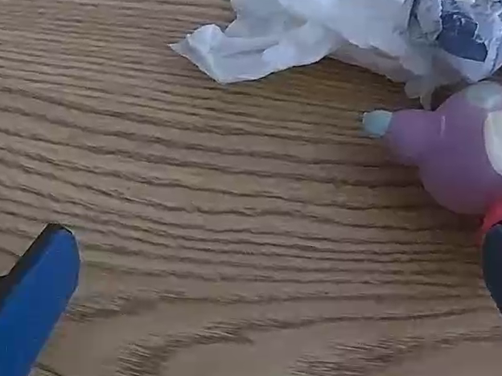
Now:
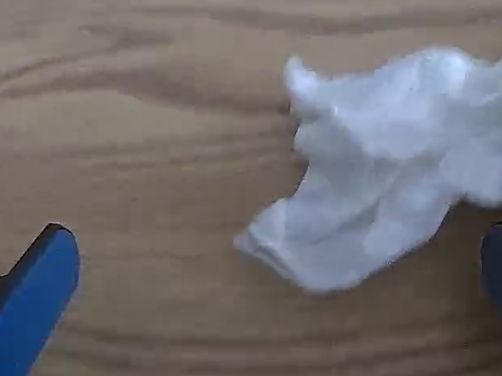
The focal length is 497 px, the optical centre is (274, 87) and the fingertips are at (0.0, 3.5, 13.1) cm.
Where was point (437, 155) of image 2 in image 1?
[330, 20]
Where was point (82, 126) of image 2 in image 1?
out of view
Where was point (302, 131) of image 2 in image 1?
out of view
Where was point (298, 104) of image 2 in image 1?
out of view
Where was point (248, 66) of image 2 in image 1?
out of view
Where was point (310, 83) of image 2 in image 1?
out of view
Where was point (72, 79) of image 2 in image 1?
out of view
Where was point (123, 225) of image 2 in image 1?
[90, 32]
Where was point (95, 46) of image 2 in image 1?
out of view
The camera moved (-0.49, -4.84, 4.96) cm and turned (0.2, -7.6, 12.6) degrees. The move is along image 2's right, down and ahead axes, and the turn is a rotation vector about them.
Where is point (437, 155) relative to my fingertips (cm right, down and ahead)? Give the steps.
Same point in image 1: (330, 20)
Lens distortion: small
With the camera's turn undone = (330, 20) rotated by (-0.2, 7.6, -12.6) degrees = (381, 2)
Parallax in y = 2 - 155 = -153 px
Pixels from centre = 2 - 87 = -85 px
Depth = (focal length * move down - pixels from centre * move ahead) / parallax = (497 * (-4.84) - (-85) * 4.96) / (-153) = (-2405.48 - (-421.6)) / (-153) = -1983.88 / (-153) = 13.0 cm
Right of the camera: about 4.5 cm
Down from the camera: about 1.9 cm
Offset = (right, down, depth) - fingertips = (4.5, 1.9, 13.0) - (0.0, 3.5, 13.1) = (4.5, -1.6, -0.1) cm
Between the fingers? maybe
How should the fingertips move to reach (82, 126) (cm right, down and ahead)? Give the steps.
Same point in image 1: out of view, so can't triangulate
Estimated depth: about 16.3 cm
Right of the camera: about -6.7 cm
Down from the camera: about 1.4 cm
Offset = (right, down, depth) - fingertips = (-6.7, 1.4, 16.3) - (0.0, 3.5, 13.1) = (-6.7, -2.1, 3.2) cm
Between the fingers? no
